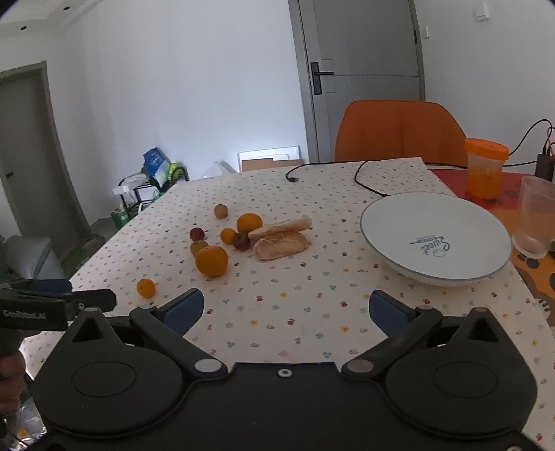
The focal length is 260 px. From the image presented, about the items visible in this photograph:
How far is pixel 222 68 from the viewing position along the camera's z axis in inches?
60.41

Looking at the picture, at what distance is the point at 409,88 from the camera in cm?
142.8

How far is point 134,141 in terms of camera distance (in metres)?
1.865

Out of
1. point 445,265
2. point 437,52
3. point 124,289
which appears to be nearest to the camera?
point 445,265

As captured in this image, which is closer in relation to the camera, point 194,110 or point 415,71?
point 415,71

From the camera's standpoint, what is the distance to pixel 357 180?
1.714 feet

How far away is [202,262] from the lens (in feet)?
0.992

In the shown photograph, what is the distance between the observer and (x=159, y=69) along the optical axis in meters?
1.545

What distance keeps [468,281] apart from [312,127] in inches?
64.98

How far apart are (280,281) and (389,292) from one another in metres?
0.120

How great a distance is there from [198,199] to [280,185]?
0.187 metres

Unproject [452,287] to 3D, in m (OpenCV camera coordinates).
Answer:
(0.183, 0.063, 0.236)

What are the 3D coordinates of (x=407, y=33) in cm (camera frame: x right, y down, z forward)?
(81.9, -132.1, 122.4)

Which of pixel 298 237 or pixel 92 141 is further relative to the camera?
pixel 92 141

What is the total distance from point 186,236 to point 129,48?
213.1 cm

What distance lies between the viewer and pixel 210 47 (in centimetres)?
145.6

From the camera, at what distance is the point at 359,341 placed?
0.207 metres

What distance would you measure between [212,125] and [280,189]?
1.499 metres

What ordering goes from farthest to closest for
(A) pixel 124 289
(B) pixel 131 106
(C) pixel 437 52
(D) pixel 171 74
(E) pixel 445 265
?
(B) pixel 131 106 > (D) pixel 171 74 > (C) pixel 437 52 > (A) pixel 124 289 > (E) pixel 445 265

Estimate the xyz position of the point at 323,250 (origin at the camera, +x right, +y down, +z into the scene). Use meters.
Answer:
(0.049, 0.027, 0.329)

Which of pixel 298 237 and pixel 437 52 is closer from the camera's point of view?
pixel 298 237

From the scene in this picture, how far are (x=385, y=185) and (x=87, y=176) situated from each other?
9.181 ft

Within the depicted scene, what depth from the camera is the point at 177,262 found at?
1.149 ft
